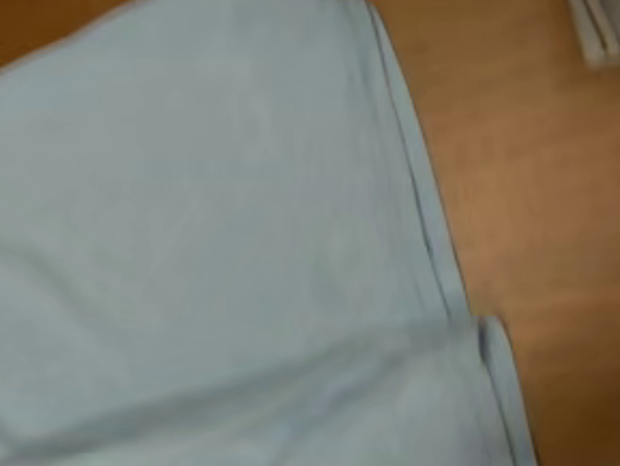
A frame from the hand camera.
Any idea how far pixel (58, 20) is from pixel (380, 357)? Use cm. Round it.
roughly 24 cm
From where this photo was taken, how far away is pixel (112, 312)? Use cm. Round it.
Maybe 34 cm.
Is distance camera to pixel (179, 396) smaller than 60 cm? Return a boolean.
True
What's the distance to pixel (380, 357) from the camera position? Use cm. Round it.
It's 30 cm away.
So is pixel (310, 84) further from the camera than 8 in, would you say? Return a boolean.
True
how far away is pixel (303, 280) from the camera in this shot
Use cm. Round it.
31 cm from the camera.
